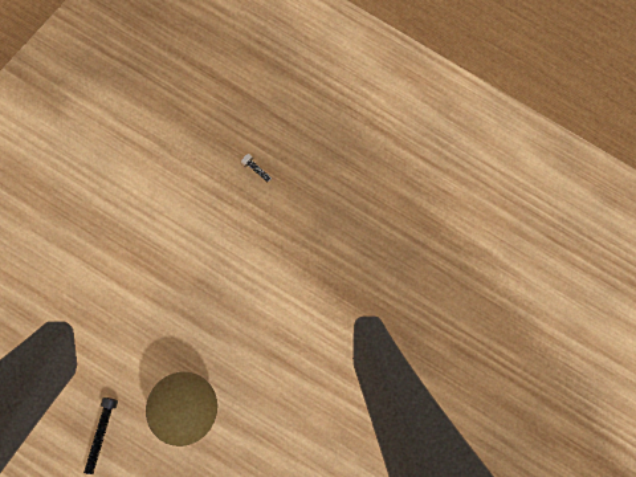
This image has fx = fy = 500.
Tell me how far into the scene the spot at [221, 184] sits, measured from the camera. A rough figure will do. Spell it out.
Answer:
thirty-three centimetres
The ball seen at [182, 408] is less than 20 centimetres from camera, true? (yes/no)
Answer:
no
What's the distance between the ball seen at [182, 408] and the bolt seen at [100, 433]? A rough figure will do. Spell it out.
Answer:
six centimetres
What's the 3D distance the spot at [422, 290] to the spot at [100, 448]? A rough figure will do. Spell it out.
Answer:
twenty-two centimetres
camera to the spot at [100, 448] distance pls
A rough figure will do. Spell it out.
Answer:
twenty-eight centimetres
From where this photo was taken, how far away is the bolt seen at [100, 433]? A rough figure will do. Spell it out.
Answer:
twenty-eight centimetres
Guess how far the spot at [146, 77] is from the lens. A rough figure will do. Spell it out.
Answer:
thirty-five centimetres
